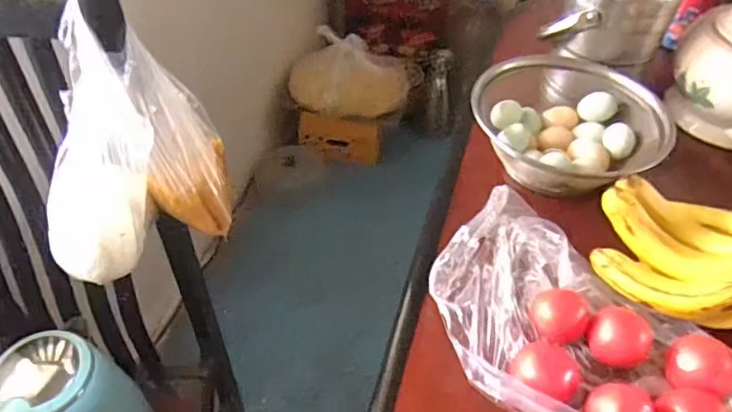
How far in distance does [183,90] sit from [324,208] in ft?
4.19

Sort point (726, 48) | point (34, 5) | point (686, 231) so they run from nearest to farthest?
point (34, 5), point (686, 231), point (726, 48)

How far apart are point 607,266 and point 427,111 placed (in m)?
1.34

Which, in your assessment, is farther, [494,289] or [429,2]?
[429,2]

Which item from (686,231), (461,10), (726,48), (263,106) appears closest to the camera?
(686,231)

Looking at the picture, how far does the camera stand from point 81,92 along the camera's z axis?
528 mm

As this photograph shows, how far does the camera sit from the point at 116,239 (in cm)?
56.8

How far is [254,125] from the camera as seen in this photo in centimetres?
185.2

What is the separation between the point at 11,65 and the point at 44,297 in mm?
341

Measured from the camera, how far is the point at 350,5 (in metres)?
2.16

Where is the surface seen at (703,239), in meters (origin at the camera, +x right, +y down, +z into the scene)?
(0.372, 0.037, 0.615)

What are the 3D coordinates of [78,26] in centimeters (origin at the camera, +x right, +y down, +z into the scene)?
(-26.1, -16.2, 50.6)

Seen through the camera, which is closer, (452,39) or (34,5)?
(34,5)

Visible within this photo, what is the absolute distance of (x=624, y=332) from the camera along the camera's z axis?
0.55m

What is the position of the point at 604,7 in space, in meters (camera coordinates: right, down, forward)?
(0.332, -0.276, 0.777)

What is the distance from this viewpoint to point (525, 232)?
0.62 metres

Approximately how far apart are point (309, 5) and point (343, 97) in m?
0.32

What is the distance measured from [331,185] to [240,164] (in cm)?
31.1

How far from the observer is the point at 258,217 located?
73.93 inches

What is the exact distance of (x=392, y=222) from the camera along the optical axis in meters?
1.88

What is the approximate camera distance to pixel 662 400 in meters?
0.52

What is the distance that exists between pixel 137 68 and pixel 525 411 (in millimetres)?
494
